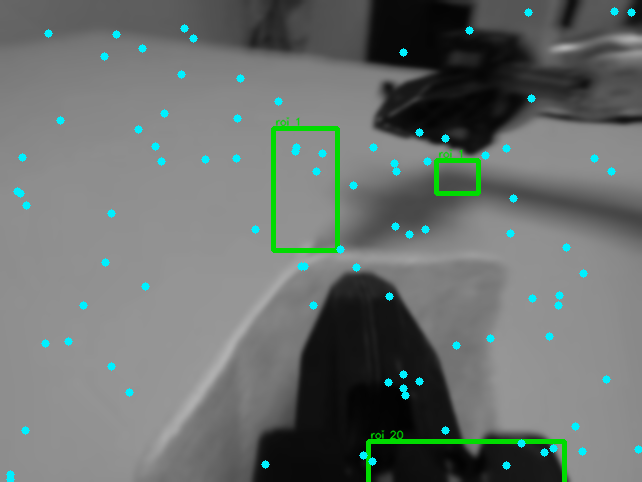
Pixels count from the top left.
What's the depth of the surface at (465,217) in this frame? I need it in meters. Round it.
0.30

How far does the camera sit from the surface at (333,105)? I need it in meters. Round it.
0.46

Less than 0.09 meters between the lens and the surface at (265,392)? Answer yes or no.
no

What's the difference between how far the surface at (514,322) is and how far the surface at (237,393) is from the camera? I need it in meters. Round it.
0.06

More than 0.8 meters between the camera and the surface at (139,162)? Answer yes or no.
no

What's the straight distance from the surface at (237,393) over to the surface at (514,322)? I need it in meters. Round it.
0.16

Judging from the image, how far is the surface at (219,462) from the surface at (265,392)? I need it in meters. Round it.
0.03

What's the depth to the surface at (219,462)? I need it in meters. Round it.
0.14

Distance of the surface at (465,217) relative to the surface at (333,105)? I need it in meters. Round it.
0.24

